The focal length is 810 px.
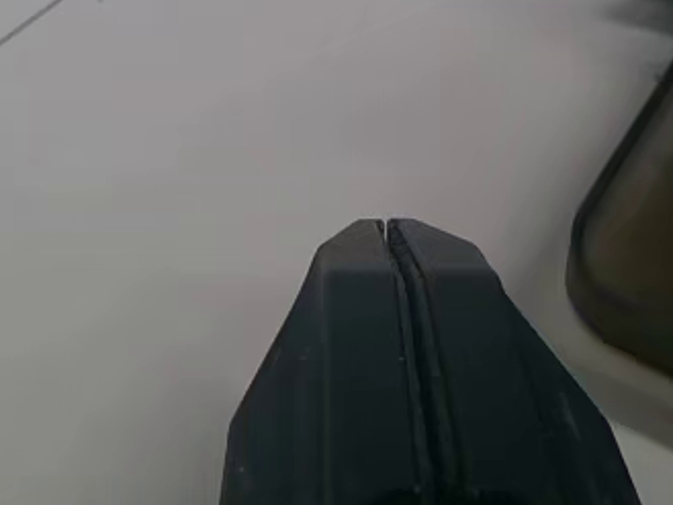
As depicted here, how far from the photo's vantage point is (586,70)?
0.603 ft

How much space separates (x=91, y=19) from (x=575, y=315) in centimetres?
16.7

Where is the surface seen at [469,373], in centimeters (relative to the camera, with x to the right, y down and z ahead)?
(1.1, 1.0, 6.8)

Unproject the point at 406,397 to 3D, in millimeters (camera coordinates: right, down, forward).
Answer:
(5, 11, 66)

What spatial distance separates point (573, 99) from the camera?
179 mm

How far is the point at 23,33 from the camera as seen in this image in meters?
0.24

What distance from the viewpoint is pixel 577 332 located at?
0.15 meters

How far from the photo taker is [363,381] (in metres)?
0.07

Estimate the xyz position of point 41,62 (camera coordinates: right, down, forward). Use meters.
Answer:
(-0.085, -0.055, 0.228)

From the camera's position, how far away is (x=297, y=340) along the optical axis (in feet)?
0.24

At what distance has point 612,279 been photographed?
0.14 m

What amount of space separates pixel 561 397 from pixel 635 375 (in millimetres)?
81

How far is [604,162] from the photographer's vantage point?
0.551 feet

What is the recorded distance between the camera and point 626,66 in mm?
182
